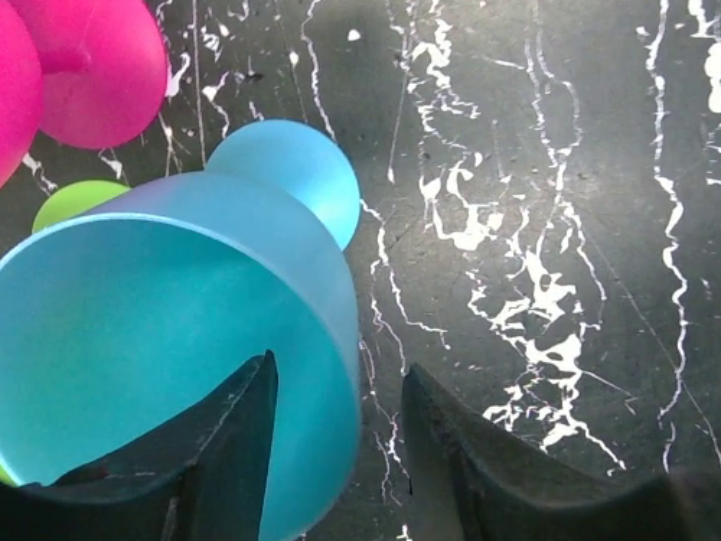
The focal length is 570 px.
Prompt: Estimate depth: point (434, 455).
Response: It's 8.7 cm away.

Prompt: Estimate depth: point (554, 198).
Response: It's 26.3 cm away.

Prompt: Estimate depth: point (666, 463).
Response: It's 31.9 cm away.

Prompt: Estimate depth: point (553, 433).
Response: It's 31.2 cm away.

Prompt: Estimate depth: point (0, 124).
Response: It's 13.3 cm away.

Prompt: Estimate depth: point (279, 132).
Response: It's 25.2 cm away.

